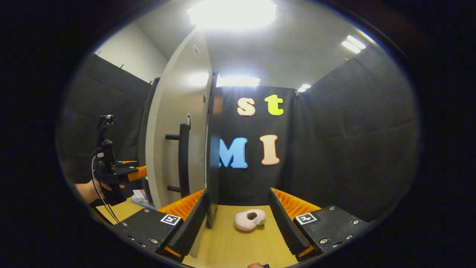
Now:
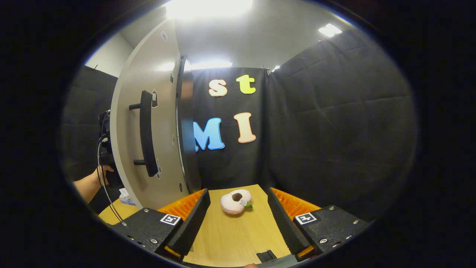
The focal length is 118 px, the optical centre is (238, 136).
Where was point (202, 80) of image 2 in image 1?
[231, 97]
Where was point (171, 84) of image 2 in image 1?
[204, 104]
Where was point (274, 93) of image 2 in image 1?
[302, 116]
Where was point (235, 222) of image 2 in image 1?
[244, 237]
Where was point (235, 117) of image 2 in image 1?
[261, 138]
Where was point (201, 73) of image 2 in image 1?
[230, 90]
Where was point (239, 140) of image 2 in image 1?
[263, 161]
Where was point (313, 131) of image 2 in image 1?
[337, 158]
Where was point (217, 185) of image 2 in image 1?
[234, 202]
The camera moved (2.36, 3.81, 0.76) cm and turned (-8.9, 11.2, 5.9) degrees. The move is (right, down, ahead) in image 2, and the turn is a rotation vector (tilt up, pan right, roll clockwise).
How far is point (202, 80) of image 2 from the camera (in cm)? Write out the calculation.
Same point in image 1: (231, 97)
Lens distortion: too large to triangulate
Estimated depth ~ 100.9 cm
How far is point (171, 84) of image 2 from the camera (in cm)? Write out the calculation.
Same point in image 1: (204, 104)
Lens distortion: too large to triangulate
Estimated depth ~ 33.7 cm
